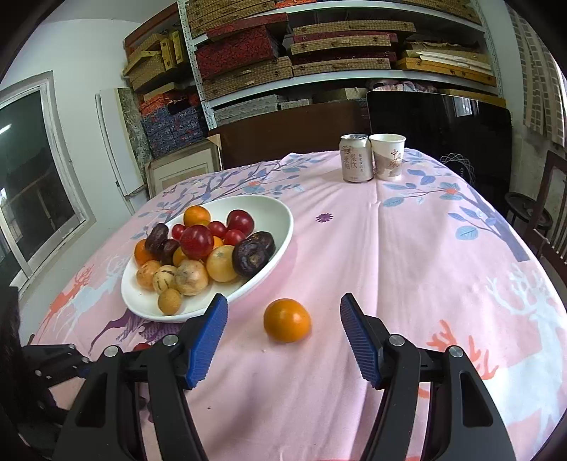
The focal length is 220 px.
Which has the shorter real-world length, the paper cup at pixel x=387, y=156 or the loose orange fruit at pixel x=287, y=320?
loose orange fruit

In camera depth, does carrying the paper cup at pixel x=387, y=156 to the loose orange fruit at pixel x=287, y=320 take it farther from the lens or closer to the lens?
closer

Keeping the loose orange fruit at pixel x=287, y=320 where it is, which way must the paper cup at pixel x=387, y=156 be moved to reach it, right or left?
left

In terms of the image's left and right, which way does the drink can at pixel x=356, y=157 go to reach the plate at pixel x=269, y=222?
left

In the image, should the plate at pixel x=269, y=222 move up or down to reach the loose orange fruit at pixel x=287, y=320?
down

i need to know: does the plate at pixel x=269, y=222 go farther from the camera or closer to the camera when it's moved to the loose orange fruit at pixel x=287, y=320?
closer

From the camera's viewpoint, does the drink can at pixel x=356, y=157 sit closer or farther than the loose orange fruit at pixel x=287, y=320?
farther

